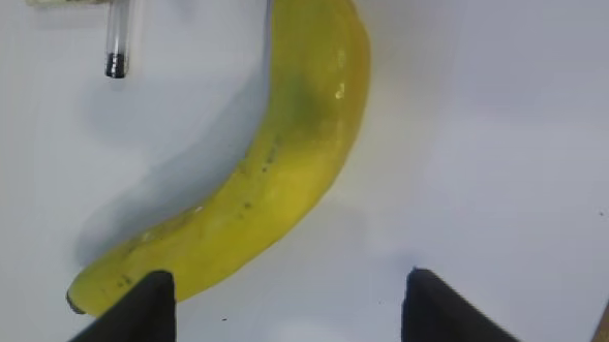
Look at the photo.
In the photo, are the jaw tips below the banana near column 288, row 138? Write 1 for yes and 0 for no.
1
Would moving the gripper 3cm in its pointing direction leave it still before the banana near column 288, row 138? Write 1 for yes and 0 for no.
1
